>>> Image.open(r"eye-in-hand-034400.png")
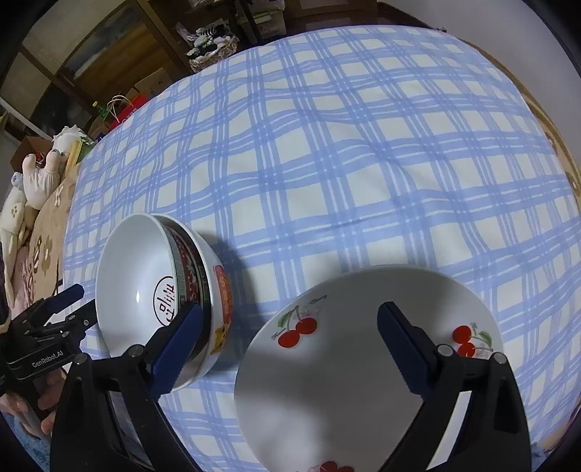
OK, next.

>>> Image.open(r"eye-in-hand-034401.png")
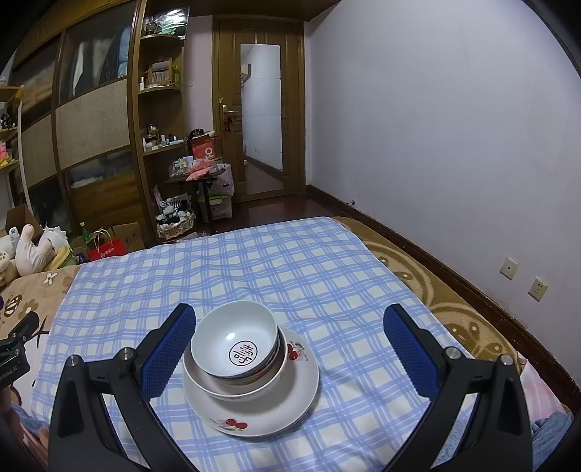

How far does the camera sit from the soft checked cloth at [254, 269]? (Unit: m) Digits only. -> 0.509
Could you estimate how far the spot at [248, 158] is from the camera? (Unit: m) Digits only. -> 2.124
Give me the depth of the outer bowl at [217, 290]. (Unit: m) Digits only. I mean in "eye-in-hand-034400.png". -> 0.127
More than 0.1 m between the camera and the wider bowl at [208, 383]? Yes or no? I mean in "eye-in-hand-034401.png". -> yes
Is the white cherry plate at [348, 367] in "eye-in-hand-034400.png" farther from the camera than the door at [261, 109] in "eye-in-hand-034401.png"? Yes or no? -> no
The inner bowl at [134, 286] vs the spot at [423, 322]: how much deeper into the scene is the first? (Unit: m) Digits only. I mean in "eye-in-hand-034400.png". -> 0.036
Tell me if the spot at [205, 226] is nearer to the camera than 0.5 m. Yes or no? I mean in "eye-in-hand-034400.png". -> yes
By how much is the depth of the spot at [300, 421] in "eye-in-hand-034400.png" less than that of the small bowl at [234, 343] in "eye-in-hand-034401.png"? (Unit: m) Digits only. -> 0.153
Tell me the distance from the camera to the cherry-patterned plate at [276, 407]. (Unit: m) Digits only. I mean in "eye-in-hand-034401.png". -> 0.231
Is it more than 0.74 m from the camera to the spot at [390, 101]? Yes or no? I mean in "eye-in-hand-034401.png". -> yes
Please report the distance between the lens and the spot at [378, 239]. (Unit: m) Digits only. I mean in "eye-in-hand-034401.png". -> 0.628
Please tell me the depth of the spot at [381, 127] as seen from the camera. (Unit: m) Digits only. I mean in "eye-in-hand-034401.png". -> 1.276
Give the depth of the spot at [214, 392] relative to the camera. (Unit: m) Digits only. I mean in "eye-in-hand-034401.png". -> 0.207
